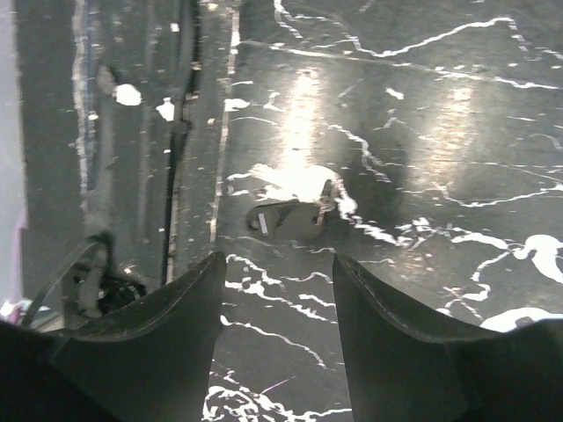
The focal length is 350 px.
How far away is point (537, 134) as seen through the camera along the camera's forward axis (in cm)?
16.0

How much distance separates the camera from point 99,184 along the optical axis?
23.9cm

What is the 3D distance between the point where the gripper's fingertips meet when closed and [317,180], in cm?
6.4

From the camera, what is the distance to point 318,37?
0.176 metres

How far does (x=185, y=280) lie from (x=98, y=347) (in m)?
0.060

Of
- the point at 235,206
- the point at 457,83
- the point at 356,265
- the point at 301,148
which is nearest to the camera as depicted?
the point at 356,265

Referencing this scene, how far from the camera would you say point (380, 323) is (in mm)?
81

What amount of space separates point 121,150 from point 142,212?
43mm

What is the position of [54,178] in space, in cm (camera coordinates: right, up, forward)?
(-16.5, 2.6, 24.7)

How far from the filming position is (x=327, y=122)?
0.608 feet

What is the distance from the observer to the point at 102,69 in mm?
217

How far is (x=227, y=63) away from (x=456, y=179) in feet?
0.455

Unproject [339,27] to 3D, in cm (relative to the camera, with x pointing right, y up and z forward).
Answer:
(2.9, 9.4, 17.2)

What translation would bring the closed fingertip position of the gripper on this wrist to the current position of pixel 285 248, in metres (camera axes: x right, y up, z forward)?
(0.004, -0.001, 0.062)

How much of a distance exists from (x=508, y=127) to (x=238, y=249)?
16.0 cm

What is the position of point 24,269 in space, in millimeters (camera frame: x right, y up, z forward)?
(-212, -45, 280)

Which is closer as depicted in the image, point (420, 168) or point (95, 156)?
point (420, 168)

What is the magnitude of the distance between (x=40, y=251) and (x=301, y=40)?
0.250 meters

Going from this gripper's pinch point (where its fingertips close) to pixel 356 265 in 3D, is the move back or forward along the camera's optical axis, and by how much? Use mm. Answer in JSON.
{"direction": "back", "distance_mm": 24}

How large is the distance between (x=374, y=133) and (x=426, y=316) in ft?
0.399

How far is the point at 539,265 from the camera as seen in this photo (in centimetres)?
17.4

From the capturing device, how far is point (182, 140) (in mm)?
217

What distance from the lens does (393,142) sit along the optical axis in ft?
0.586

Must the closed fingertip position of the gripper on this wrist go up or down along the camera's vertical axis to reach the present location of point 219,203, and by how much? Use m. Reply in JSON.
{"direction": "up", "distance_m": 0.027}

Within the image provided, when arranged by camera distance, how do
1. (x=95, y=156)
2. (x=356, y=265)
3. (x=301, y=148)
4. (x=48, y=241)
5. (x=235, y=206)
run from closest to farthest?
(x=356, y=265)
(x=301, y=148)
(x=235, y=206)
(x=95, y=156)
(x=48, y=241)

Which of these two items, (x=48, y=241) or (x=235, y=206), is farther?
(x=48, y=241)

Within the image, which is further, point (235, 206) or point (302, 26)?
point (235, 206)
